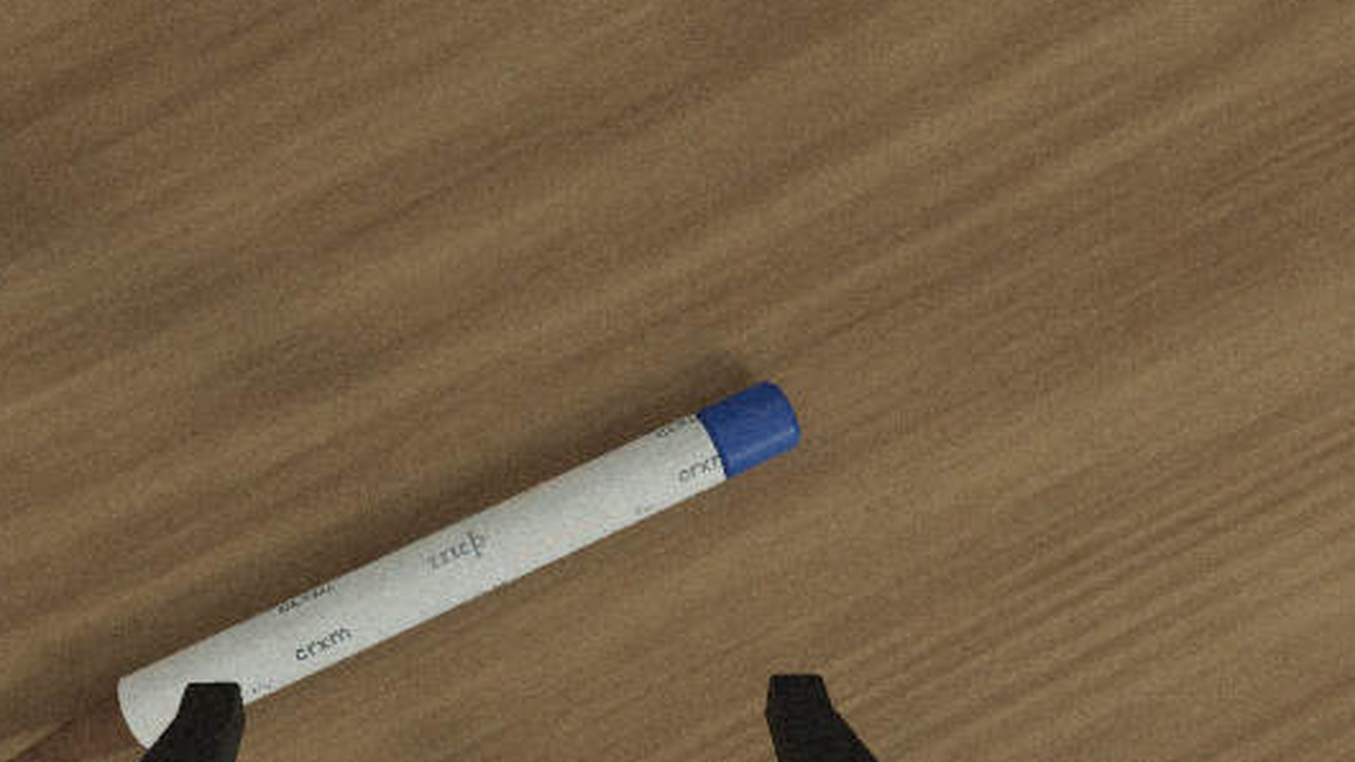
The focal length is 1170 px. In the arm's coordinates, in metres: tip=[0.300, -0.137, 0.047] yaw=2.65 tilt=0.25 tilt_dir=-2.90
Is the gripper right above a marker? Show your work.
Marker: at (428, 576)
Where the gripper would land: (465, 577)
Offset right in the image ~ -0.006 m
Offset up in the image ~ 0.000 m
Image right, in the arm's axes = (cos(yaw), sin(yaw)) = (cos(2.65), sin(2.65)) = (-0.882, 0.472)
Image up, in the arm's axes = (-sin(yaw), cos(yaw)) = (-0.472, -0.882)
Move = offset right * image right + offset up * image up = -0.006 * (-0.882, 0.472) + 0.000 * (-0.472, -0.882) = (0.005, -0.003) m
Goal = tip + move = (0.300, -0.137) + (0.005, -0.003) = (0.305, -0.140) m
Length of the move = sqrt(0.005**2 + (-0.003)**2) = 0.006 m
Lined up (within 0.02 m)? 0.006 < 0.02, so yes
